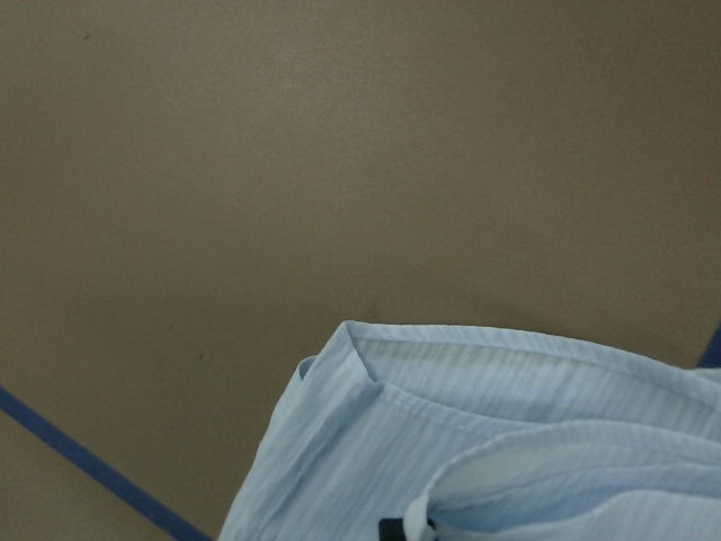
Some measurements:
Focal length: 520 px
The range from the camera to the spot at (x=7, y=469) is 27 centimetres.
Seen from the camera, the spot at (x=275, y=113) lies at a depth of 24 centimetres.
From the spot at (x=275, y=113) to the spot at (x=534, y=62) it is 11 centimetres.
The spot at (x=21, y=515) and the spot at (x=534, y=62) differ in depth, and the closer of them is the spot at (x=534, y=62).
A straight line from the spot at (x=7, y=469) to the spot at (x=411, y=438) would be 21 centimetres long.
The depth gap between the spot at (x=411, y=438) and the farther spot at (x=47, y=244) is 5 centimetres.
